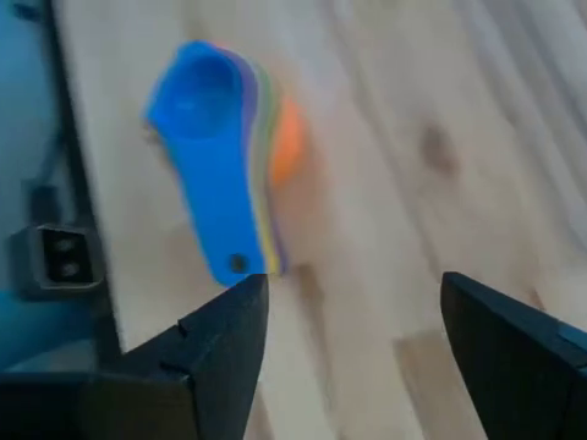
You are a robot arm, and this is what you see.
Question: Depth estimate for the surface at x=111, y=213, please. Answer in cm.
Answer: The depth is 31.3 cm.

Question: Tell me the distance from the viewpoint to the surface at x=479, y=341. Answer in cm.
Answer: Roughly 8.2 cm.

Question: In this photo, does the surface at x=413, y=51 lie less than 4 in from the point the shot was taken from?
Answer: no

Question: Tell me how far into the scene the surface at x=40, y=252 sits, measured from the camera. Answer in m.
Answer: Its depth is about 0.264 m.

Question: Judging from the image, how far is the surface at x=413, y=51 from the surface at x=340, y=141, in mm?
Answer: roughly 76 mm

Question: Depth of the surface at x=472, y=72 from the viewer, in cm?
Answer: I'd estimate 24.3 cm.

